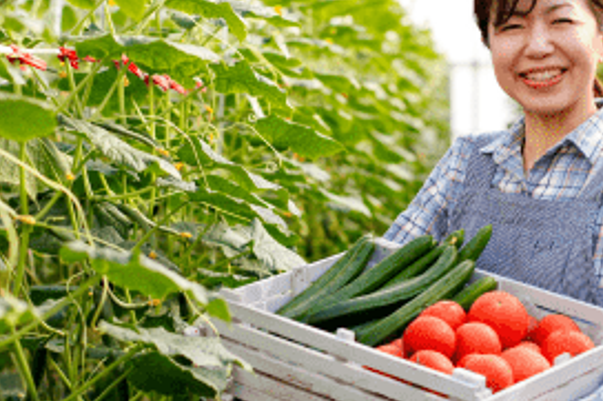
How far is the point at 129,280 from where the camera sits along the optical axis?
1.15 meters

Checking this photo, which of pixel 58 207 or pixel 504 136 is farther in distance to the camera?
pixel 504 136

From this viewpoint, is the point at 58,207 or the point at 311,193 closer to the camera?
the point at 58,207

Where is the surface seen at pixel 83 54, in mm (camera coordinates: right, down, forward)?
(-294, -198, 1429)

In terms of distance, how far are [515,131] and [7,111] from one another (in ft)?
5.07

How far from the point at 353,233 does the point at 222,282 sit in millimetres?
2705

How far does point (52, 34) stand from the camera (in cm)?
129

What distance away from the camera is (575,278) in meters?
2.09

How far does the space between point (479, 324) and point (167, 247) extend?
88cm

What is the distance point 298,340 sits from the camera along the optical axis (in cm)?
172

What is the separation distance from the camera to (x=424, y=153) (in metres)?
9.23

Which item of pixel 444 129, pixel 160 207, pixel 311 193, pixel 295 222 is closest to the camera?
pixel 160 207

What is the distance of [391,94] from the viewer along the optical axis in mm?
6414

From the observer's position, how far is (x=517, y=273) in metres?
2.18

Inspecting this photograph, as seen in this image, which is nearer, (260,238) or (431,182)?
(260,238)

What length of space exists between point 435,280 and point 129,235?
1.94 ft

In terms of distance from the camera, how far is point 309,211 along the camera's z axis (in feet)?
14.3

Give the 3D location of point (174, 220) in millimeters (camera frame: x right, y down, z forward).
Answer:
(-249, 39, 2073)

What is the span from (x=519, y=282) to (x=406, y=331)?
0.38 m

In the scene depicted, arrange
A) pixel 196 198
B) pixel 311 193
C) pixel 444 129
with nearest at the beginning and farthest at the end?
pixel 196 198 < pixel 311 193 < pixel 444 129

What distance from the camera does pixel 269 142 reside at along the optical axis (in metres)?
2.32

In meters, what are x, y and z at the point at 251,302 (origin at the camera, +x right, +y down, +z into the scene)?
(-0.09, 0.18, 1.91)

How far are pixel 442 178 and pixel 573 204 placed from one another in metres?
0.41
